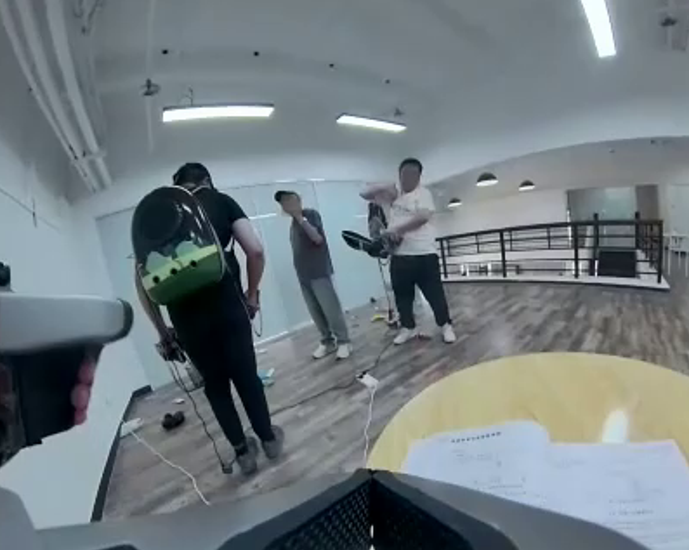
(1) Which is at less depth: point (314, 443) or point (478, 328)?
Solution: Point (314, 443).
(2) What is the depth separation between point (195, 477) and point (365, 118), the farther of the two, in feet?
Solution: 8 feet.
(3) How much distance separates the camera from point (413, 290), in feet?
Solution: 8 feet.
